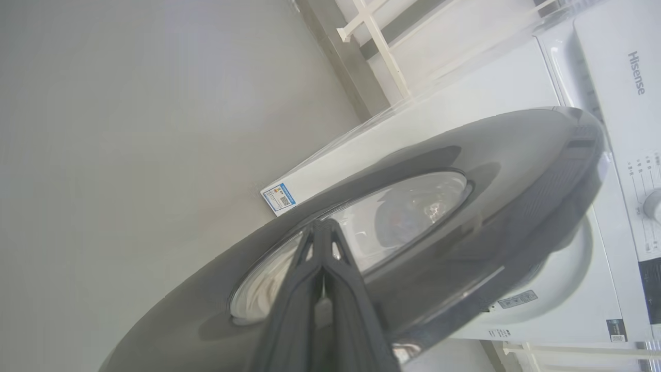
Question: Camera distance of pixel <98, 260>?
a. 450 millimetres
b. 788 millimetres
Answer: a

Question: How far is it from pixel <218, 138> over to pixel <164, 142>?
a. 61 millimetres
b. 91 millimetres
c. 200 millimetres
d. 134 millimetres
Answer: d

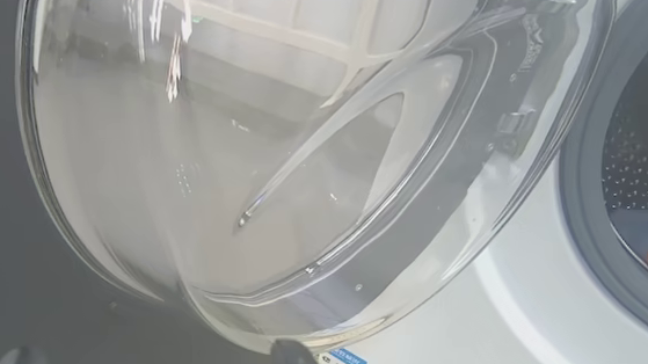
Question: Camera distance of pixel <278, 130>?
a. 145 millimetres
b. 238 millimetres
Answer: b

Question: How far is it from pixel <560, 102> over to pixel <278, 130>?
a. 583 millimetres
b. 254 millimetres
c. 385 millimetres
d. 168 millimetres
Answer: d

